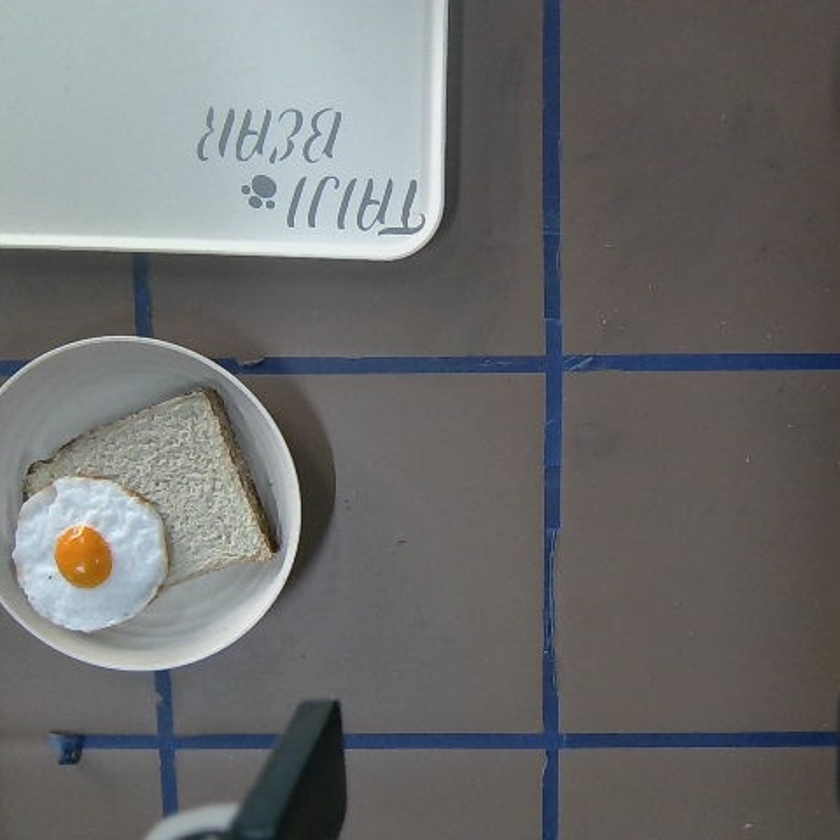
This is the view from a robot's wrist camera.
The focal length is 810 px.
Q: How wide is the fried egg @ (91, 546), for grasping purposes in meters?
A: ~0.094 meters
Q: Distance of the fried egg @ (91, 546) from the lens in meters?
A: ~0.472 meters
